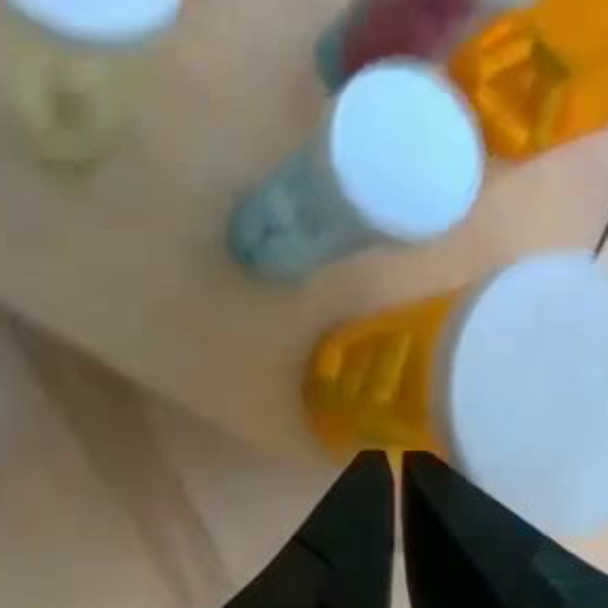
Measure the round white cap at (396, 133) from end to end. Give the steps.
True size ~ 2.6 cm
Opposite edges: (364, 69), (445, 230)
Size in pixels = sqrt((445 - 364)**2 + (230 - 69)**2) = 180 px
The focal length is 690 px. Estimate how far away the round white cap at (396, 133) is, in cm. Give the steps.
Distance from the camera = focal length * true size / size in pixels = 690 * 2.6 / 180 = 10.0 cm
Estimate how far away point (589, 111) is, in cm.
16.1
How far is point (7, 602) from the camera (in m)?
0.172
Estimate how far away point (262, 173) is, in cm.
15.7
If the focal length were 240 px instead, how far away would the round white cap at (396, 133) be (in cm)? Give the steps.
Distance from the camera = focal length * true size / size in pixels = 240 * 2.6 / 180 = 3.5 cm
